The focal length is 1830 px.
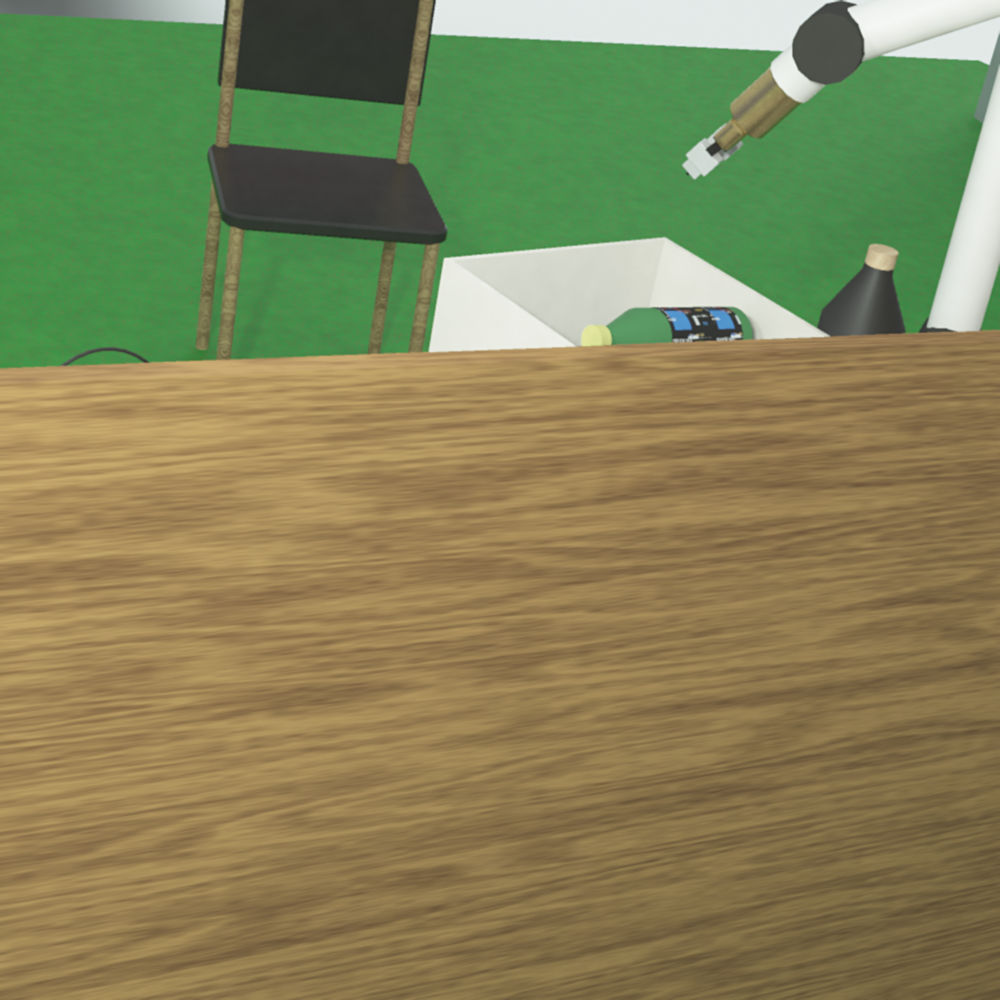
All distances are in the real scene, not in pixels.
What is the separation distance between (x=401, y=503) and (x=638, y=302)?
0.891 metres

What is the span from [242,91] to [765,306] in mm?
4021

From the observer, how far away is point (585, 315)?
79.44 inches

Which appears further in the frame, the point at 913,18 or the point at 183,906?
the point at 913,18

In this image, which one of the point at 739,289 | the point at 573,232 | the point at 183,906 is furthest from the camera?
the point at 573,232

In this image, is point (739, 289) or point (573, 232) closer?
point (739, 289)

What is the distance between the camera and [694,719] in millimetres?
1459

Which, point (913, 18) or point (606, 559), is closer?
point (606, 559)

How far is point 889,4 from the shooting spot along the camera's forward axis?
6.629 ft

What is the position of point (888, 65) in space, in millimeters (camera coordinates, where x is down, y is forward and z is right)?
(-1769, 7430, 1582)

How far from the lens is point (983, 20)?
201.3cm

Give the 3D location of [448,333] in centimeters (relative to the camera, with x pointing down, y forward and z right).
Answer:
(-17.2, 188.3, -5.3)

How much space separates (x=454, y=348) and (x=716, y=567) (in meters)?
0.577

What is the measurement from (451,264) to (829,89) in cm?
538.4

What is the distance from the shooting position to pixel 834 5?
206.0cm

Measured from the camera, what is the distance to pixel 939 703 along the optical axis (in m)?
1.586

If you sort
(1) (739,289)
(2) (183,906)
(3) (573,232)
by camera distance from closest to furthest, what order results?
(2) (183,906)
(1) (739,289)
(3) (573,232)

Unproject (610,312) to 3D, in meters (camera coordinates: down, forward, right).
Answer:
(-0.209, 2.038, 0.123)

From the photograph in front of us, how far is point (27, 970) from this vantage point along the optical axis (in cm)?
128.8

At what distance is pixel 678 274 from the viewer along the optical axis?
2.022 m

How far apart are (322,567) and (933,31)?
114.6 cm

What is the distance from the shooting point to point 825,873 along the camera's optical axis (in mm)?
1639

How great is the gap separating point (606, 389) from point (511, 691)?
250mm
